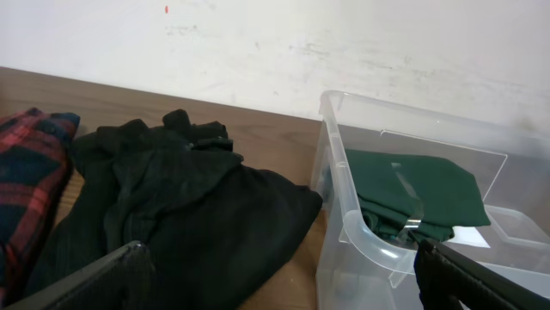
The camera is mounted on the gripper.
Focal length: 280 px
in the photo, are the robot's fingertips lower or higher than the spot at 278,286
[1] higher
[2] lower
1
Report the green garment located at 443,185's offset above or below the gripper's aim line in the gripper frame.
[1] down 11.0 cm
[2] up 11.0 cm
1
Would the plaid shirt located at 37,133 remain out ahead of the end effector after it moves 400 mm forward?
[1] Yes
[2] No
2
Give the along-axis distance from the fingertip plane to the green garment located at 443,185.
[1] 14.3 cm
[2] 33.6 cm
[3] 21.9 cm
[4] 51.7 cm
3
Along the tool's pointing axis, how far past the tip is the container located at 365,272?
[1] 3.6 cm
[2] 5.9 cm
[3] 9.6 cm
2
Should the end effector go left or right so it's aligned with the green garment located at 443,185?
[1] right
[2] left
1
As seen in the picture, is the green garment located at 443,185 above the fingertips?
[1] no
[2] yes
2
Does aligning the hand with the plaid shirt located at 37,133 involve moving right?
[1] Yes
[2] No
2
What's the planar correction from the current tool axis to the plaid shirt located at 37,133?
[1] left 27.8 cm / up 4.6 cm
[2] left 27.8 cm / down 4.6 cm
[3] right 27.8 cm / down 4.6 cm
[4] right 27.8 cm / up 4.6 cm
2
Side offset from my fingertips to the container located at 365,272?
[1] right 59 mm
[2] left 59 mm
1
